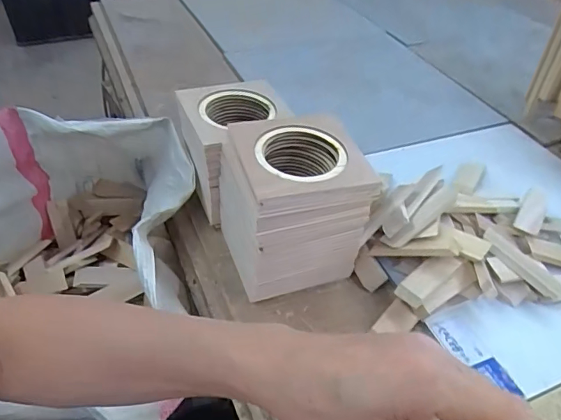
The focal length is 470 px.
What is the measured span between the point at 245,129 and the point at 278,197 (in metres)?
0.116

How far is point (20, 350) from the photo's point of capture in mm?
295

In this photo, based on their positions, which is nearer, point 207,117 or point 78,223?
point 207,117

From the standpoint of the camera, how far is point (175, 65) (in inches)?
38.29

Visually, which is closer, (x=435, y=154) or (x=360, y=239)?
(x=360, y=239)

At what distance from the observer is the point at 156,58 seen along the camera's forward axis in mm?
1010

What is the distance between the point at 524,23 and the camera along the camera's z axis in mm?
1202

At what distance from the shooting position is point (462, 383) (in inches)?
7.76

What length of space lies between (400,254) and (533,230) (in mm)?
190

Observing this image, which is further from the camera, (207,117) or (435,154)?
(435,154)

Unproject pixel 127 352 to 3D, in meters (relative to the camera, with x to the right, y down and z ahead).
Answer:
(-0.089, 0.082, 0.271)

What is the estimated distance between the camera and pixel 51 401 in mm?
310

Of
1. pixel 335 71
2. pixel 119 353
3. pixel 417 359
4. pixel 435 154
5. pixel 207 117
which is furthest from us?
pixel 335 71

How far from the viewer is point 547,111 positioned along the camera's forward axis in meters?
0.827

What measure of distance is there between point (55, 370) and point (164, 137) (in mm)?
412

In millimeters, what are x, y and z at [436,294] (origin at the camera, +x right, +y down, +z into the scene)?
(168, 91, 503)

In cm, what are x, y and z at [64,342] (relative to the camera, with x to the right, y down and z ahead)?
(-13.1, 8.1, 28.5)

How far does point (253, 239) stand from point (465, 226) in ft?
0.884

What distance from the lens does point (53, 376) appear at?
290 millimetres

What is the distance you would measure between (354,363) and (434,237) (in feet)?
1.120

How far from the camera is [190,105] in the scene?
581mm

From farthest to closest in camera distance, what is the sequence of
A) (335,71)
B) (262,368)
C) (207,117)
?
(335,71) > (207,117) > (262,368)

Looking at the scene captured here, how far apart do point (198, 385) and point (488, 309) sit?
15.35 inches
